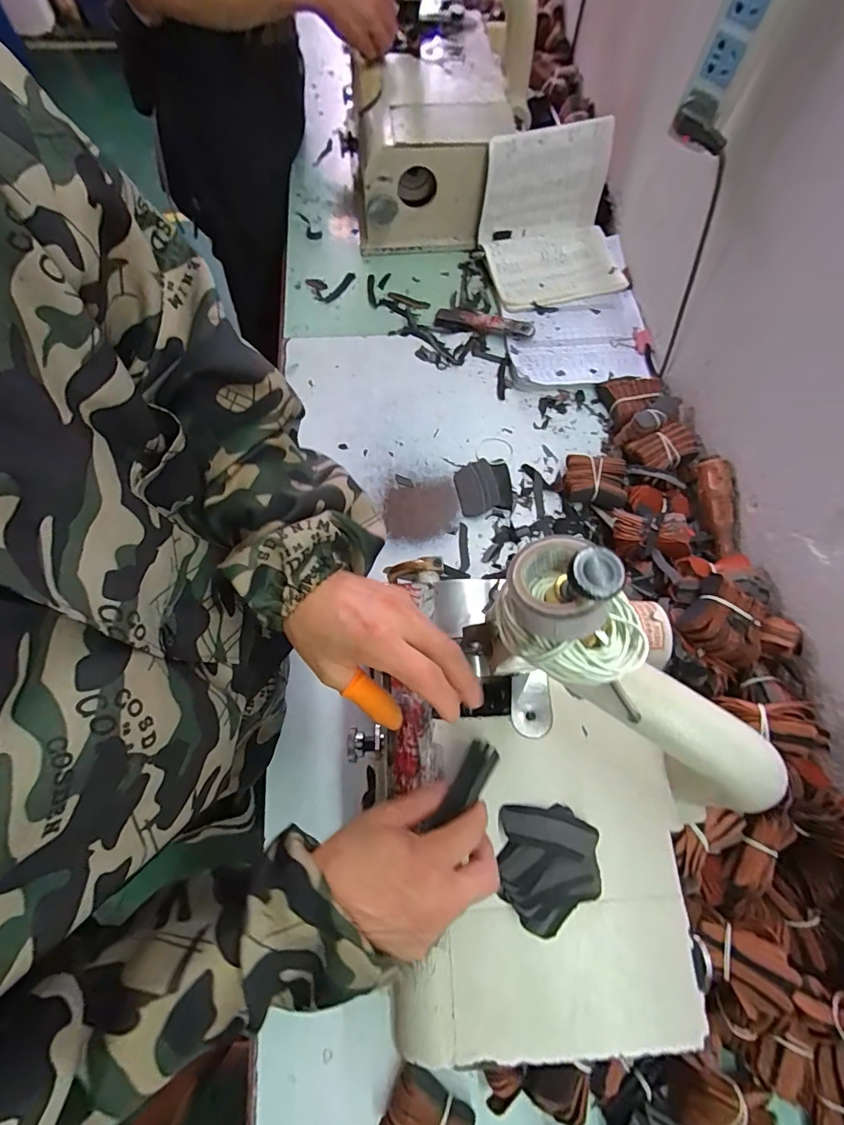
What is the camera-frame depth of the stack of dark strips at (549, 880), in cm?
34.4
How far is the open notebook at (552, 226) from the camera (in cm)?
69.0
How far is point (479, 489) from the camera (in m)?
0.610
